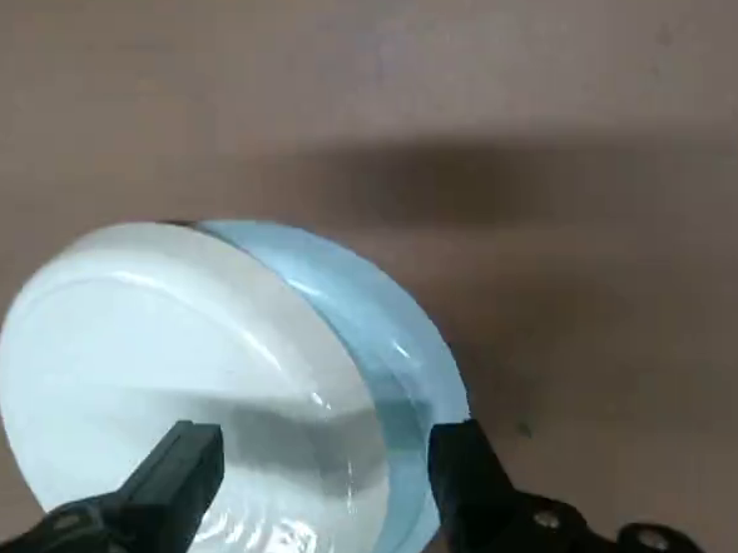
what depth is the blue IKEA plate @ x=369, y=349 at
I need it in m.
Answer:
0.161
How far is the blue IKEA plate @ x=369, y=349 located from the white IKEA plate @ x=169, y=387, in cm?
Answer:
6.4
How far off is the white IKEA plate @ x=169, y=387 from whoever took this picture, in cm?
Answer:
14.7
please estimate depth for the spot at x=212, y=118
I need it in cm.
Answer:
17.6
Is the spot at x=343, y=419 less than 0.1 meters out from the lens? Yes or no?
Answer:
no
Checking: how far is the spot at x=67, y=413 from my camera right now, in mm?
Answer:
158
